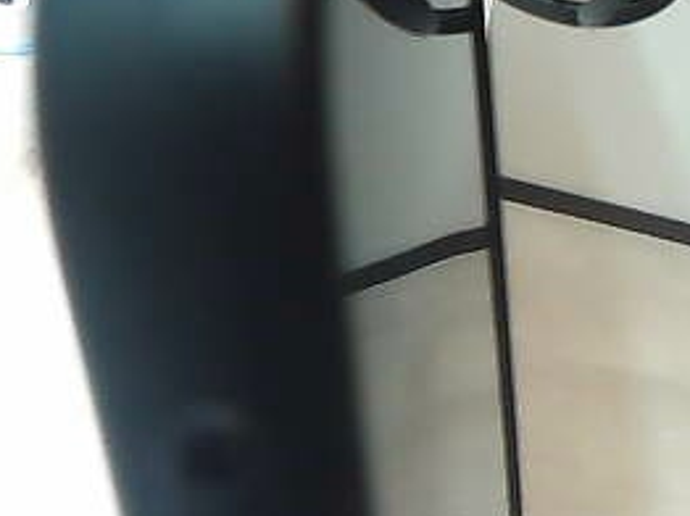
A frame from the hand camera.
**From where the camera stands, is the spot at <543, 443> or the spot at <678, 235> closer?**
the spot at <543, 443>

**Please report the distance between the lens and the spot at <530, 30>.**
About 2.39 m.

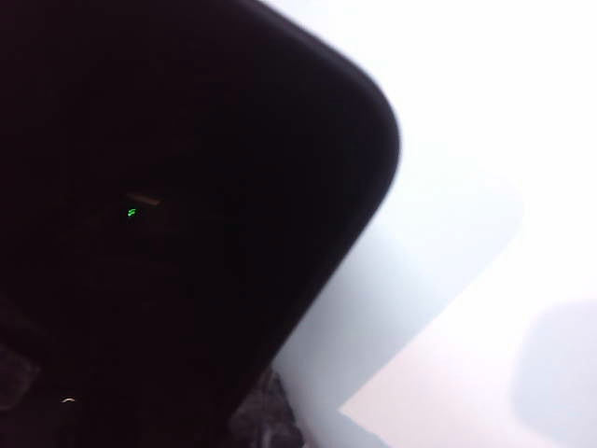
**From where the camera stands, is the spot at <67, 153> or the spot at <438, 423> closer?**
the spot at <438, 423>

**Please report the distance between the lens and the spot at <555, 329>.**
About 0.09 m.

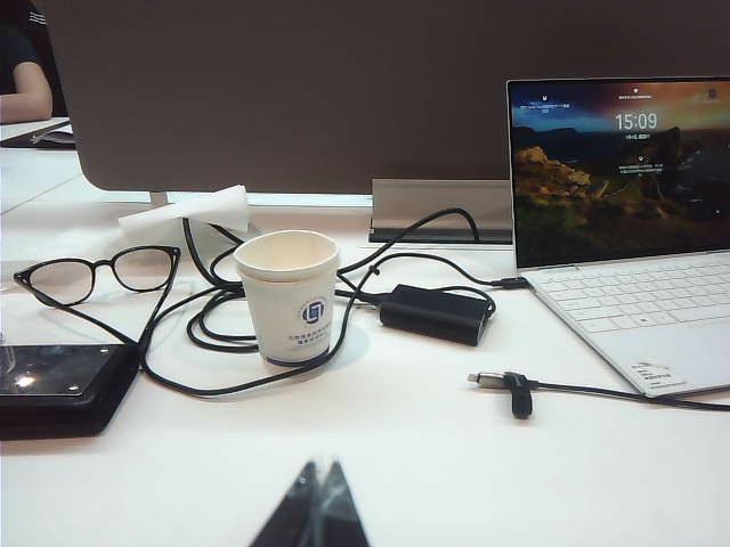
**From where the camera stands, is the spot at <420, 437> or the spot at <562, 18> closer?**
the spot at <420, 437>

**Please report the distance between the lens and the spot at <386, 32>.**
About 0.65 m.

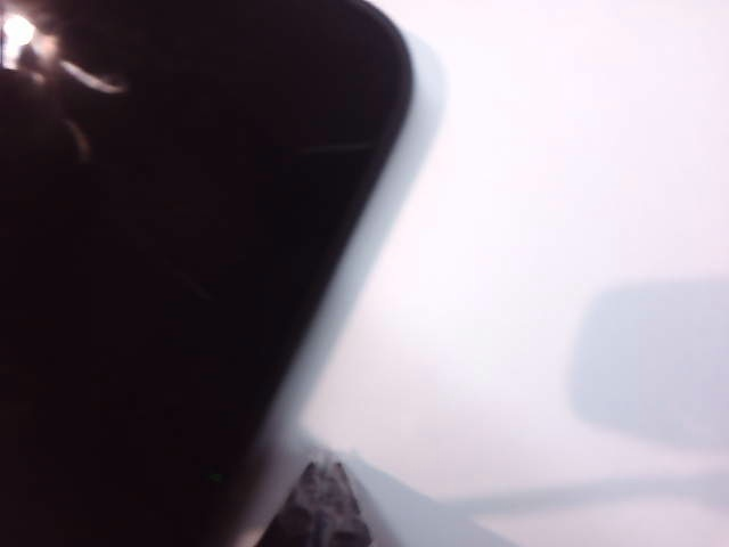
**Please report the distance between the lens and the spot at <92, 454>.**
About 0.10 m.

